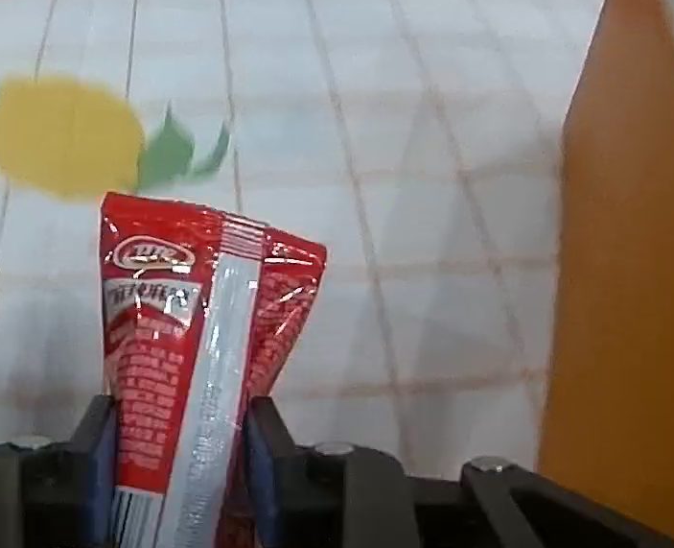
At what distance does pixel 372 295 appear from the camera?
0.851ft

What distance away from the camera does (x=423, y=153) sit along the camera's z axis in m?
0.307

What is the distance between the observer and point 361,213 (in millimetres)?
282

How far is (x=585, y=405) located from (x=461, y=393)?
5.3 centimetres

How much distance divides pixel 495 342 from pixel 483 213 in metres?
0.061

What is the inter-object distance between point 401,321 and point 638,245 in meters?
0.095

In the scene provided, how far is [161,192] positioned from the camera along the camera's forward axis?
279 mm

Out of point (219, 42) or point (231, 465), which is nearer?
point (231, 465)

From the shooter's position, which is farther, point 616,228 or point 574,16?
point 574,16

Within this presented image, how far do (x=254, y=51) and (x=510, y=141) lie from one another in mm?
132

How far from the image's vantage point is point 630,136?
8.39 inches

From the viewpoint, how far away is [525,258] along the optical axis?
277 millimetres

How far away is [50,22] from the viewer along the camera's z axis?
348mm

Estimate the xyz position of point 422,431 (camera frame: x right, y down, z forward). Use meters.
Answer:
(0.029, 0.051, 0.229)

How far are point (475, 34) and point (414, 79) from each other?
0.197 feet

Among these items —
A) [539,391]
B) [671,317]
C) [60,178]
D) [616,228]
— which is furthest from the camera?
[60,178]

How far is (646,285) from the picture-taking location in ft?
0.556

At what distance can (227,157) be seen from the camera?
295mm

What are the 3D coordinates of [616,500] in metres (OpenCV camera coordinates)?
(0.063, 0.049, 0.145)

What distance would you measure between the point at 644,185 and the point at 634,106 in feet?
0.131

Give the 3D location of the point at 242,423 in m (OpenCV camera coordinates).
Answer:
(-0.018, 0.029, 0.135)

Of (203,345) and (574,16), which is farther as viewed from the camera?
(574,16)

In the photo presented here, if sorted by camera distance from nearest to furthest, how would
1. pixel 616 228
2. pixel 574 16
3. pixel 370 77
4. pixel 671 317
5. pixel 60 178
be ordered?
1. pixel 671 317
2. pixel 616 228
3. pixel 60 178
4. pixel 370 77
5. pixel 574 16
